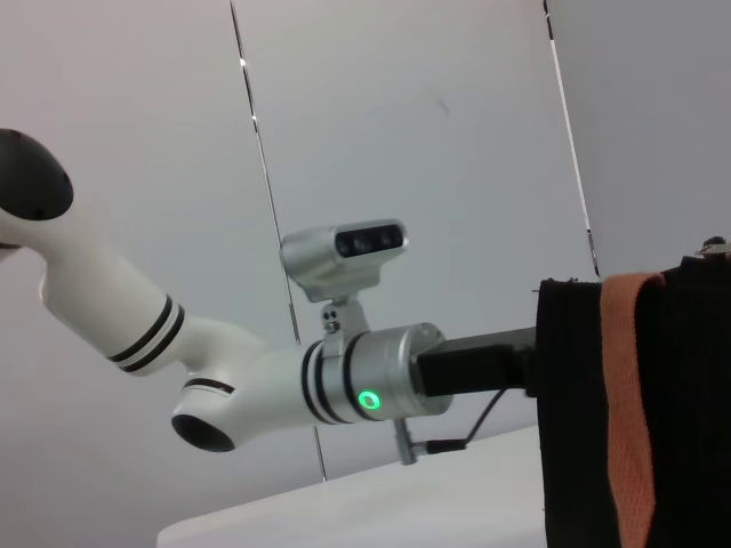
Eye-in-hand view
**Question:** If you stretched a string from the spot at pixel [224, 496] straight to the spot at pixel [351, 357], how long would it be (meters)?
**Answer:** 0.420 m

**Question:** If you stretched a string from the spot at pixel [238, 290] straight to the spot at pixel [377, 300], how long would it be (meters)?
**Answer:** 0.167 m

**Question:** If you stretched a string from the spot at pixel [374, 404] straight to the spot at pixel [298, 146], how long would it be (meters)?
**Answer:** 0.452 m

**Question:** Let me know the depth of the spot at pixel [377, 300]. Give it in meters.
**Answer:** 0.843 m

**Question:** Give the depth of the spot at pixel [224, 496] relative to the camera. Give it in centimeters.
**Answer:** 80.6 cm

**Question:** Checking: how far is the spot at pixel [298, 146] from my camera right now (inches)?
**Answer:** 32.7 in

